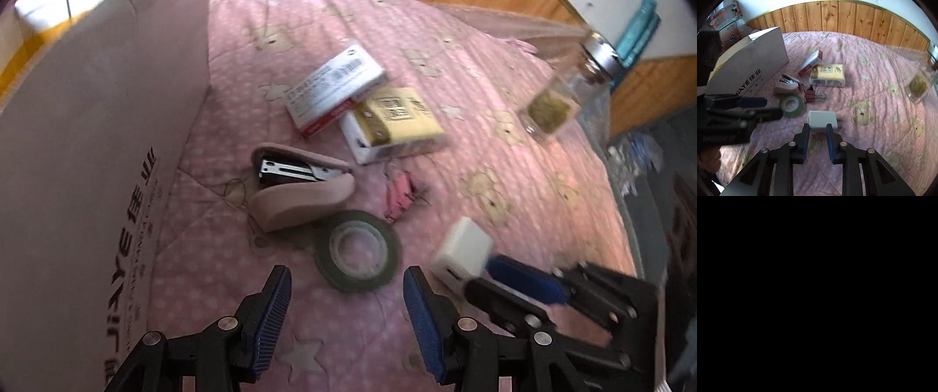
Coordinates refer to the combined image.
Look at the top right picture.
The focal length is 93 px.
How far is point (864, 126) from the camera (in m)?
0.144
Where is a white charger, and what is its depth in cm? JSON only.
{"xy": [823, 119], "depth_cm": 12.7}
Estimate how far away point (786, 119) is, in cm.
16.2
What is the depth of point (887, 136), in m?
0.128
